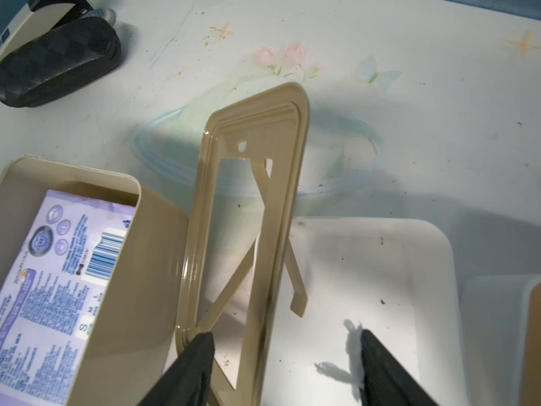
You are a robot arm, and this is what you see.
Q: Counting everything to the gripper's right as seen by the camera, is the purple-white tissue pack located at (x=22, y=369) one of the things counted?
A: no
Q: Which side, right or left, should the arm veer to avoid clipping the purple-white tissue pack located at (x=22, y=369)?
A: right
